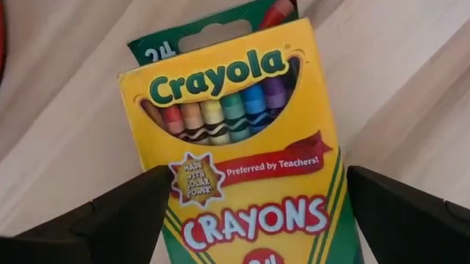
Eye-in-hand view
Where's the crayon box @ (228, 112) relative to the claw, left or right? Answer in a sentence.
The side of the gripper that the crayon box @ (228, 112) is on is the left.
